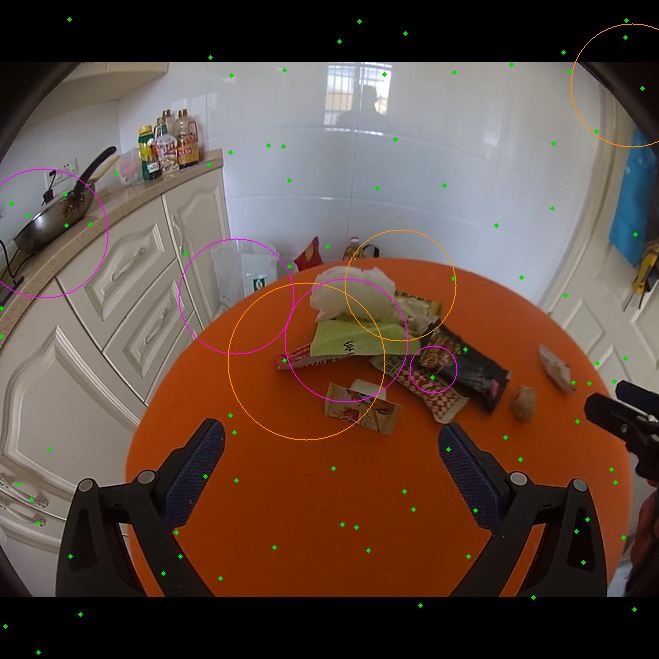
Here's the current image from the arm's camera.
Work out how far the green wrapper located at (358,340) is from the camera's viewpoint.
approximately 23.4 cm

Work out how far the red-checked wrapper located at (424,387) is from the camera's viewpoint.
approximately 23.0 cm

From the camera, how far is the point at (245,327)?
approximately 28.4 cm

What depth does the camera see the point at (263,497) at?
approximately 16.6 cm

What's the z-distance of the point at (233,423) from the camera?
approximately 20.6 cm

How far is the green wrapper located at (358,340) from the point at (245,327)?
approximately 13.3 cm

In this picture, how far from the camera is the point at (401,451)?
approximately 19.6 cm

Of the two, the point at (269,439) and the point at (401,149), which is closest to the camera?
the point at (269,439)

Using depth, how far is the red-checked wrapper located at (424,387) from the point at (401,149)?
approximately 103.5 cm

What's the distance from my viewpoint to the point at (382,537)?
approximately 14.6 cm

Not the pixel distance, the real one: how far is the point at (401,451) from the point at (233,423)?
approximately 14.8 cm

